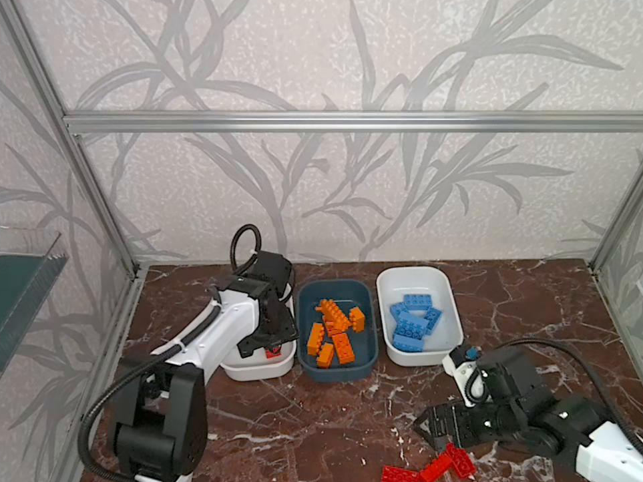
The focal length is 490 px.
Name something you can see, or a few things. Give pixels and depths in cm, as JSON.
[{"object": "orange lego brick", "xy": [344, 349], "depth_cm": 104.4}, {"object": "orange lego brick", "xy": [324, 360], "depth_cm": 102.5}, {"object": "small orange lego brick", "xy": [356, 318], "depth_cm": 107.0}, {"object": "blue lego brick", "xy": [432, 315], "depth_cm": 109.1}, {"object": "long orange lego brick", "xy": [332, 314], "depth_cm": 108.4}, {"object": "red lego brick tilted", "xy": [431, 474], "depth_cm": 87.4}]
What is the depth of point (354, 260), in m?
1.27
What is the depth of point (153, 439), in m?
0.53
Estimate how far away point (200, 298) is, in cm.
116.6
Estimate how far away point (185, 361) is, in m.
0.55
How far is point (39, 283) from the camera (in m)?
0.72
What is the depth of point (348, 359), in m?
1.04
